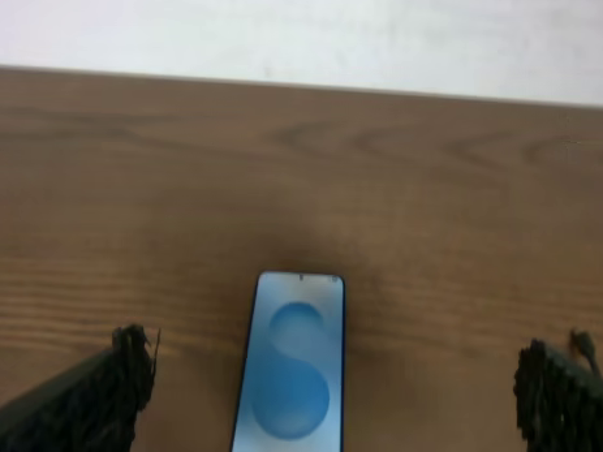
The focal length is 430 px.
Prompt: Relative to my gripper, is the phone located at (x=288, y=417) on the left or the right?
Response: left

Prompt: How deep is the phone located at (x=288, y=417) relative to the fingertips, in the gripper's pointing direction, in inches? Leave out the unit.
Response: 5.1

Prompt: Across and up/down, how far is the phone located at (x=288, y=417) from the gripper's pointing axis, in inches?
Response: 1.2 to the left; 7.0 down

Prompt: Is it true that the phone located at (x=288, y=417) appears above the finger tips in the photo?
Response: no

